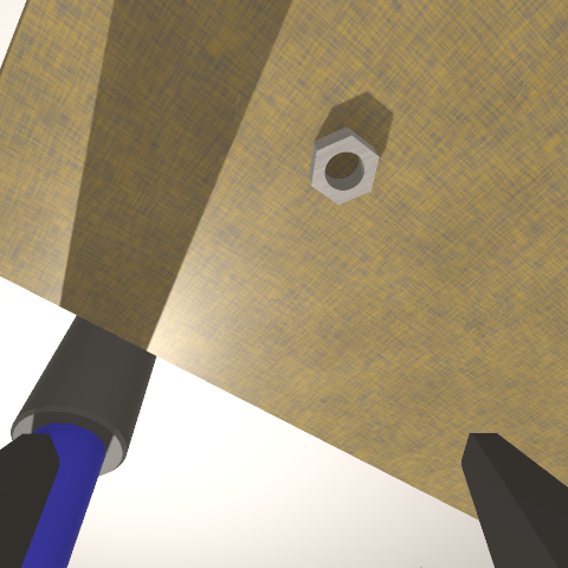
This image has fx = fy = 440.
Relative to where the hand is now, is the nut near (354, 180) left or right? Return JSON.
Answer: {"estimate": "right"}
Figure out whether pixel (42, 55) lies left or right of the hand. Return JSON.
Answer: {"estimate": "left"}
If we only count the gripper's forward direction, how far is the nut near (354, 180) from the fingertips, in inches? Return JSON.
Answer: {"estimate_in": 6.5}
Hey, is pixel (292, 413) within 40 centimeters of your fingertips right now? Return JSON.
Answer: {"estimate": true}
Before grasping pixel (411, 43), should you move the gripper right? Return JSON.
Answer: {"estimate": true}
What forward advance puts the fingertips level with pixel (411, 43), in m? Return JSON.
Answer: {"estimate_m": 0.172}
